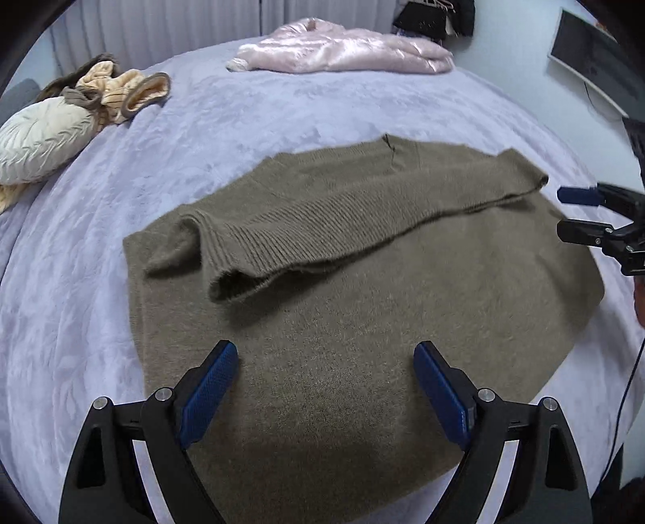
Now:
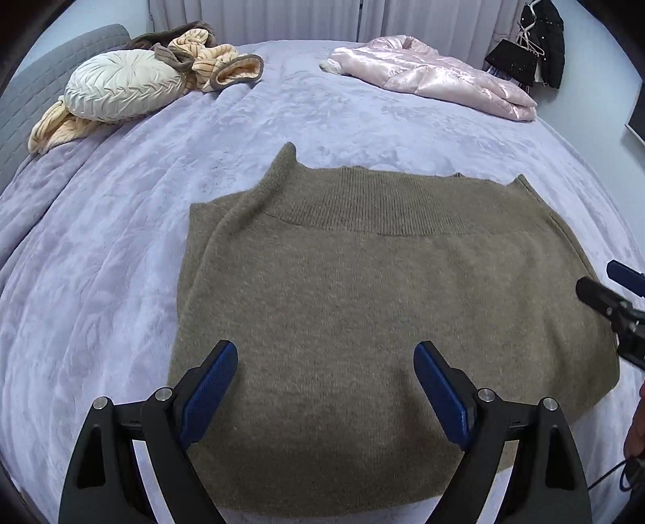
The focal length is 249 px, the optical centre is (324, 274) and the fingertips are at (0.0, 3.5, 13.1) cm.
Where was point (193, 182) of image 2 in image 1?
[121, 216]
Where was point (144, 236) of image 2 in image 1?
[89, 285]
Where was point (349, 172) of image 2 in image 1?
[274, 163]
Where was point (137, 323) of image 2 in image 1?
[106, 377]
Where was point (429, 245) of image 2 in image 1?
[383, 222]
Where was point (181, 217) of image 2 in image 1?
[117, 255]
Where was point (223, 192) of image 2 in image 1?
[151, 217]
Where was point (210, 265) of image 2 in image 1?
[156, 293]
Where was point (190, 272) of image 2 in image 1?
[139, 305]
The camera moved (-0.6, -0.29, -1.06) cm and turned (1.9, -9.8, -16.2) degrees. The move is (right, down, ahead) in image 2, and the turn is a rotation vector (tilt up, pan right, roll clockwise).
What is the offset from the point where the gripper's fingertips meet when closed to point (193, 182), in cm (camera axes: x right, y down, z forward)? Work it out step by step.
In image 1: (121, 216)
Lens distortion: too large to triangulate
Depth by eye: about 22.2 cm
Right of the camera: about -13.7 cm
Down from the camera: about -9.6 cm
Offset = (right, down, depth) - fingertips = (-13.7, -9.6, 22.2) - (0.0, 3.5, 13.1) = (-13.7, -13.1, 9.1) cm
Between the fingers? no
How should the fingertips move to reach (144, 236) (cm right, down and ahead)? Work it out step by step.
In image 1: (89, 285)
Lens distortion: too large to triangulate
Depth by eye: about 18.8 cm
Right of the camera: about -16.9 cm
Down from the camera: about -3.6 cm
Offset = (right, down, depth) - fingertips = (-16.9, -3.6, 18.8) - (0.0, 3.5, 13.1) = (-16.9, -7.1, 5.7) cm
Between the fingers? no
